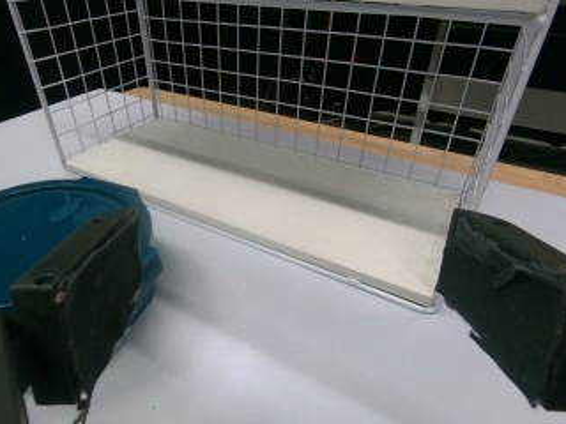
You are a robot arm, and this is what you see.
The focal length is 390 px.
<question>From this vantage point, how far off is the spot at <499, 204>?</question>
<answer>0.40 metres</answer>
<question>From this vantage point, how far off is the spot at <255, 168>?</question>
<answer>0.41 metres</answer>
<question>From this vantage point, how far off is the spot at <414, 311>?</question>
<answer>0.28 metres</answer>
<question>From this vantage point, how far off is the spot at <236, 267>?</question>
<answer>0.31 metres</answer>
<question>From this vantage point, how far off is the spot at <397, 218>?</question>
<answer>0.35 metres</answer>
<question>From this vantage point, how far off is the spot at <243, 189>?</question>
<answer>0.38 metres</answer>
